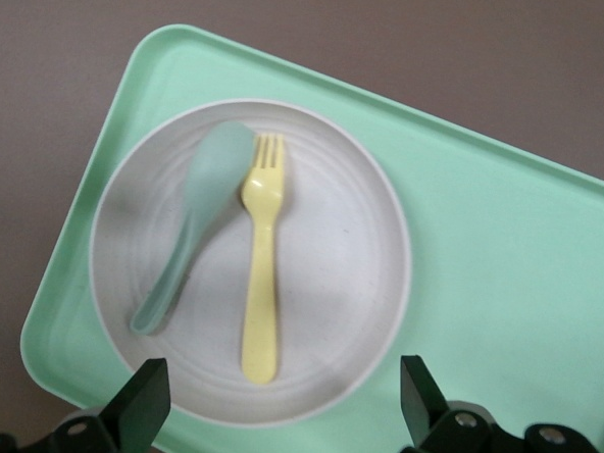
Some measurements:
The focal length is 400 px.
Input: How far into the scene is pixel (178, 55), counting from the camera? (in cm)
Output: 27.3 centimetres.
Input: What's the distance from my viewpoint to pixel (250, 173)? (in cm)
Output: 24.5 centimetres.
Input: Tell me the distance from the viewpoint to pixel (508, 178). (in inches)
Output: 9.5 inches.
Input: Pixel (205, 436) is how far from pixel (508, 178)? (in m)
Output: 0.258 metres.
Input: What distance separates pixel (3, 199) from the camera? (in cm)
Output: 29.4 centimetres.
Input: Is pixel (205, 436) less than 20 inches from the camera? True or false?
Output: True.
